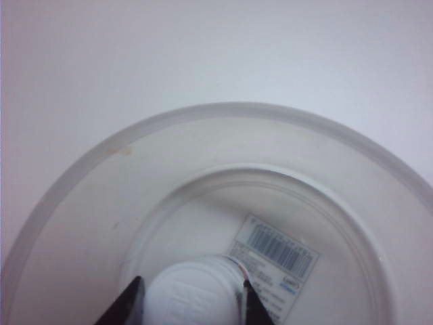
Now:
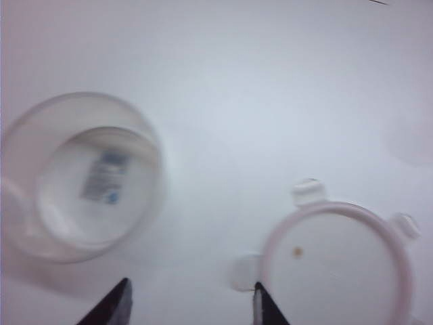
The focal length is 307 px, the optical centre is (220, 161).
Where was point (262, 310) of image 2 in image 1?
on the gripper
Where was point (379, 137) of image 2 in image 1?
out of view
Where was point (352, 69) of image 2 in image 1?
out of view
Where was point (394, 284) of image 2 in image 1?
out of view
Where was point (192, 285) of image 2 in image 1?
out of view
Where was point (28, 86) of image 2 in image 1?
[52, 61]
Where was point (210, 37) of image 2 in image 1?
out of view
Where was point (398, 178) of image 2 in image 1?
out of view
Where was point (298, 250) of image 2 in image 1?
out of view
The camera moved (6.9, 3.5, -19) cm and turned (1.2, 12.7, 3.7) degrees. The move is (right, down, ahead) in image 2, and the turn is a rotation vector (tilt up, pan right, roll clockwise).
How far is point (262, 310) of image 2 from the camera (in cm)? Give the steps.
In image 1: it moves with the camera, so can't triangulate
Depth ≈ 8.6 cm
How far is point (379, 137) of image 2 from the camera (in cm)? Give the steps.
In image 1: out of view, so can't triangulate
Depth ≈ 35.7 cm
